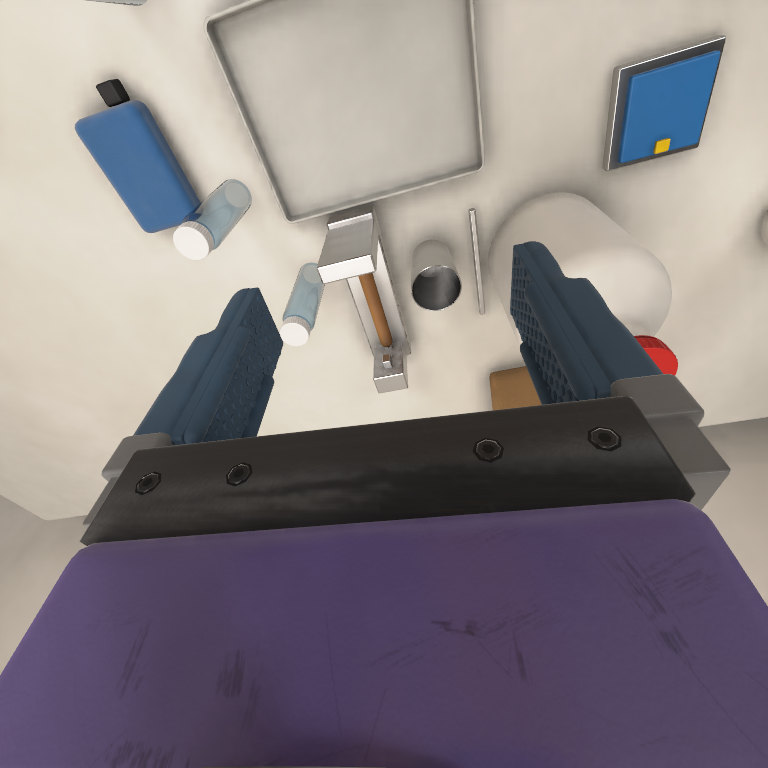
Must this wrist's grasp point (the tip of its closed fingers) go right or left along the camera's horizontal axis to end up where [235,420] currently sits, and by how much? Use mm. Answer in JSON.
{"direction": "left", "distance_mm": 47}

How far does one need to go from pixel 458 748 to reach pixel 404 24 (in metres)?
0.572

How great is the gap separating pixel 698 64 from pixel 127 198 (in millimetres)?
701

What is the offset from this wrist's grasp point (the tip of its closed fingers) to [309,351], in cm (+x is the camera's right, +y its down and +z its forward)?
(-14.4, -2.9, 57.9)

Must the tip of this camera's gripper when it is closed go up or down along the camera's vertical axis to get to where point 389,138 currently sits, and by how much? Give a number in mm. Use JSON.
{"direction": "up", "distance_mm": 282}

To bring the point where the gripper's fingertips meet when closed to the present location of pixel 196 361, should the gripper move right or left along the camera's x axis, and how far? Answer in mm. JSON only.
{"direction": "left", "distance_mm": 57}

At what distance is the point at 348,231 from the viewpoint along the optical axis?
514mm

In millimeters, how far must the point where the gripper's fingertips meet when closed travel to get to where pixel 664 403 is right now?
101

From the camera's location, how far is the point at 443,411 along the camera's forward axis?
0.839m

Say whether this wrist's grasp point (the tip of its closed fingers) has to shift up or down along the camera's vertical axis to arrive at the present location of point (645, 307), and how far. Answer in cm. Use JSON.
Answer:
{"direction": "up", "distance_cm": 4.4}

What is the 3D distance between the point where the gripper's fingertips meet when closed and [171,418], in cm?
8.8

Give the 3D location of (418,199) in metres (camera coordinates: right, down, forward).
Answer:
(0.049, -0.263, 0.541)

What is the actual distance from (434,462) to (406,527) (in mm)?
12

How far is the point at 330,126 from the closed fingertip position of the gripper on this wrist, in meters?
0.445

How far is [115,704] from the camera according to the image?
44 millimetres

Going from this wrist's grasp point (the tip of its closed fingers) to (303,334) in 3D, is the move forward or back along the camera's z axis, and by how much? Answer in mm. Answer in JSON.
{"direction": "forward", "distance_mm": 345}

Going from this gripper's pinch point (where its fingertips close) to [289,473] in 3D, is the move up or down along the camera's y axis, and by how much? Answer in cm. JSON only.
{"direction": "down", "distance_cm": 4.9}

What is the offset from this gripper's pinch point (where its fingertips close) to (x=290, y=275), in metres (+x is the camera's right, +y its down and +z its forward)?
(-0.154, -0.144, 0.472)

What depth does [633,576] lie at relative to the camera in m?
0.044

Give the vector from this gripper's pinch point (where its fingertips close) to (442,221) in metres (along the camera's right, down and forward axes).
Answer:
(0.085, -0.207, 0.412)
